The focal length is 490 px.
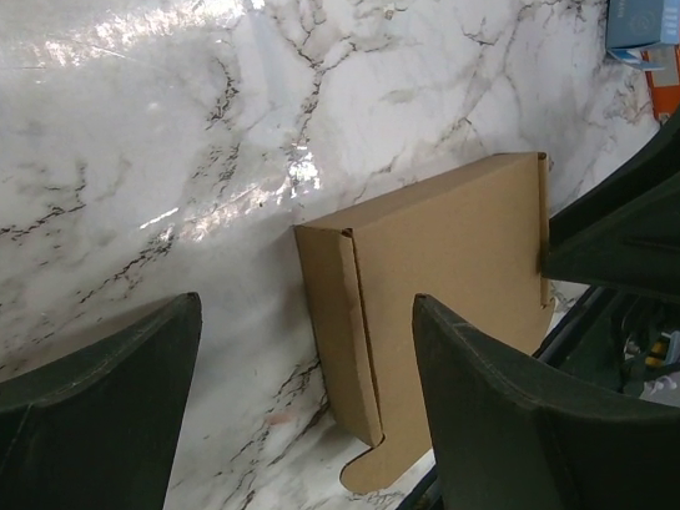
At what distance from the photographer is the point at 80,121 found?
0.406 feet

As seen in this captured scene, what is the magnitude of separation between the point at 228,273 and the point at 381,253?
5.1 centimetres

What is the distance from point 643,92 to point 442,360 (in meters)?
0.373

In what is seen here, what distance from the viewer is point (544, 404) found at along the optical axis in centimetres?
6.7

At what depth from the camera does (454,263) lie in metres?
0.197

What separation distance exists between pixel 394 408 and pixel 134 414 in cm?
11.0

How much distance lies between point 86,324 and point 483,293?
0.156 metres

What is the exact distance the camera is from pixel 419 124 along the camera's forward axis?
0.696 feet

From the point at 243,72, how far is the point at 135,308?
80mm

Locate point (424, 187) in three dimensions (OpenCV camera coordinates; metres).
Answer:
(0.035, -0.028, 0.201)

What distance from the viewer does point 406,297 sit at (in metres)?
0.179

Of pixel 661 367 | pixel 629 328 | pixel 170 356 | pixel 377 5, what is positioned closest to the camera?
pixel 170 356

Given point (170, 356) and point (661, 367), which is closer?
point (170, 356)

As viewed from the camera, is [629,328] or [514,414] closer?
[514,414]

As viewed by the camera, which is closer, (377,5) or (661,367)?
(377,5)

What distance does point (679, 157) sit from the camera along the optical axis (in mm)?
237

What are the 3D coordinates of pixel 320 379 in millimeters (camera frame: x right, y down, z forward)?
(-8, 49, 194)

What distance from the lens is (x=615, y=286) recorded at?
0.230 metres

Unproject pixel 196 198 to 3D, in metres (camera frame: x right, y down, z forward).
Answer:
(-0.044, -0.017, 0.148)

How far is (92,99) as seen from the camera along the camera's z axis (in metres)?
0.125

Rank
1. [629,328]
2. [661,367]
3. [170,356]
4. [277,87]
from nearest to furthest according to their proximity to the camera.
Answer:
[170,356], [277,87], [629,328], [661,367]

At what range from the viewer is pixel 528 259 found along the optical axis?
238 mm

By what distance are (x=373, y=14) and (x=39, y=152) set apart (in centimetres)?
12.9
